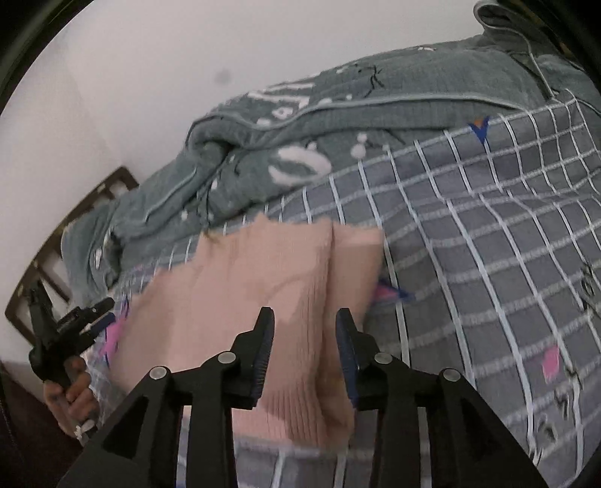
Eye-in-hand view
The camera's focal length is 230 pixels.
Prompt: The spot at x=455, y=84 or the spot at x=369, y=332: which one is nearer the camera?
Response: the spot at x=369, y=332

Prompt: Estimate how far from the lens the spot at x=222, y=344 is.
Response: approx. 207 mm

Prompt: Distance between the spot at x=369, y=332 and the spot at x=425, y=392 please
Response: approx. 112 mm

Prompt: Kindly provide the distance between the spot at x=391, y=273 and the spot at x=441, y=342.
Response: approx. 85 mm

